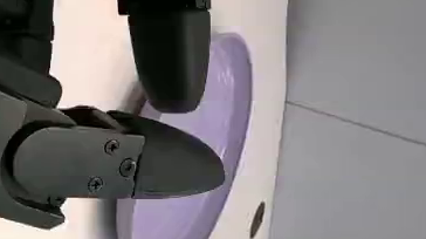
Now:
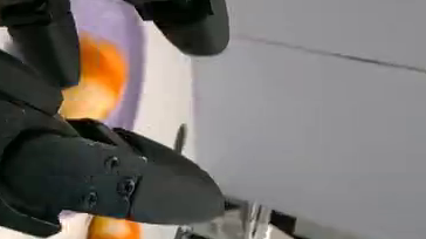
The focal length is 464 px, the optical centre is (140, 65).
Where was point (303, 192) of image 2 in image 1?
out of view
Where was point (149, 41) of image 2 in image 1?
[246, 111]
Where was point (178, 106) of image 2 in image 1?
[261, 182]
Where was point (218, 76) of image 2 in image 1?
[307, 158]
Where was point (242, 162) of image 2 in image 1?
out of view
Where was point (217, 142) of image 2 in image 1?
[294, 229]
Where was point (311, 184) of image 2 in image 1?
out of view
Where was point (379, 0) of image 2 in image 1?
out of view
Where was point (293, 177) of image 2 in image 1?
out of view
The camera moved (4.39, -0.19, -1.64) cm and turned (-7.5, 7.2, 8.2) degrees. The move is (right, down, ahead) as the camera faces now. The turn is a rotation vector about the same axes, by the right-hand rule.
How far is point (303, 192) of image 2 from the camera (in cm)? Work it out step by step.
Same point in image 1: out of view, so can't triangulate
Estimated depth ≈ 74.1 cm
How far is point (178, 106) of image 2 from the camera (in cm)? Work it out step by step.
Same point in image 1: (261, 182)
Lens distortion: small
Without the rotation = (261, 182) rotated by (7.5, -7.2, -8.2) degrees = (209, 104)
Disparity in x = 209 − 178 = 31 px
Pixels from centre = 209 − 140 = 69 px
Depth = (focal length × move right − pixels from centre × move ahead) / disparity = (464 × 4.39 − 69 × (-1.64)) / 31 = (2036.96 − (-113.16)) / 31 = 2150.12 / 31 = 69.4 cm
